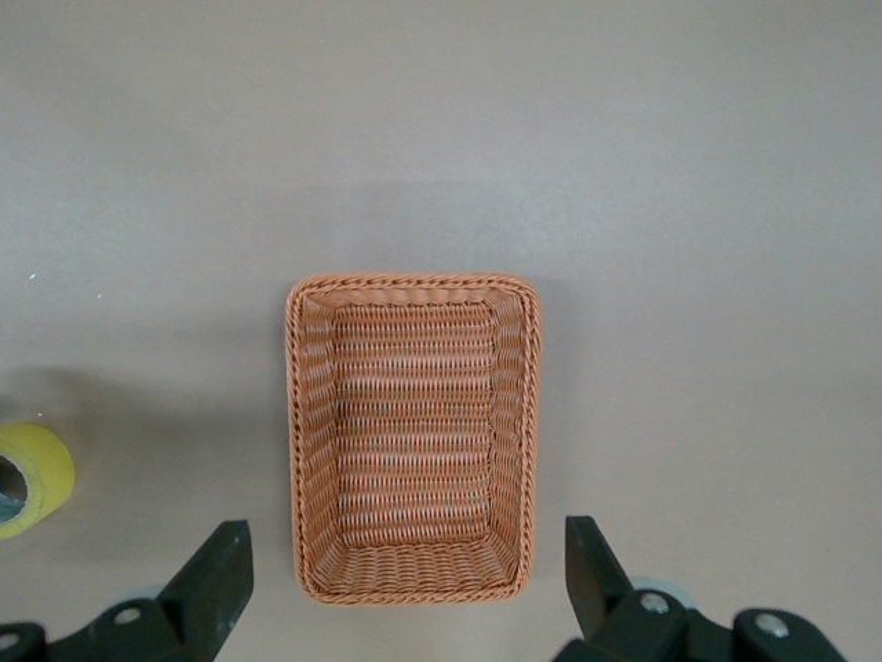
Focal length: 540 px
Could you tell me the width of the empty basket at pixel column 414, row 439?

About 24.1 centimeters, judging by the image.

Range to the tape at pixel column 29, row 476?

53.2 centimeters.

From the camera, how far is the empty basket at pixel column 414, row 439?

Around 58.1 centimeters.

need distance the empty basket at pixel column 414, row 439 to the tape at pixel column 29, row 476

Close to 38.9 centimeters.

